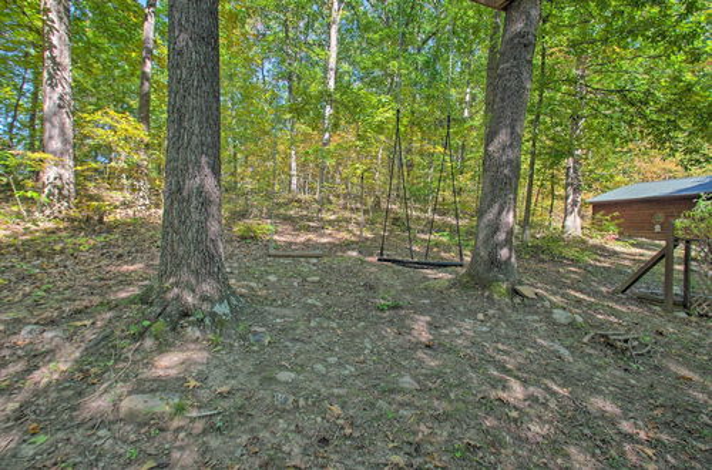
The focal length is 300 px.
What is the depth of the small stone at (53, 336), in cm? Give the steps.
Edges: (42, 336), (64, 333)
Actual span ≈ 16.9 cm
Span in the image = sqrt((64 - 42)^2 + (336 - 333)^2) = 22 px
Depth = focal length * actual span / span in the image = 300 * 16.9 / 22 = 230.5 cm
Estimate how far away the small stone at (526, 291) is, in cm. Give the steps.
Edges: (512, 289), (536, 293)
Actual span ≈ 29.6 cm
Span in the image = sqrt((536 - 512)^2 + (293 - 289)^2) = 24 px
Depth = focal length * actual span / span in the image = 300 * 29.6 / 24 = 370.0 cm
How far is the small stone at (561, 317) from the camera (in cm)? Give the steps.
Edges: (551, 313), (573, 320)
Actual span ≈ 26.7 cm
Span in the image = sqrt((573 - 551)^2 + (320 - 313)^2) = 23 px
Depth = focal length * actual span / span in the image = 300 * 26.7 / 23 = 348.3 cm
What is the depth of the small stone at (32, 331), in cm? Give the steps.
Edges: (20, 331), (43, 331)
Actual span ≈ 17.6 cm
Span in the image = 43 - 20 = 23 px
Depth = focal length * actual span / span in the image = 300 * 17.6 / 23 = 229.6 cm
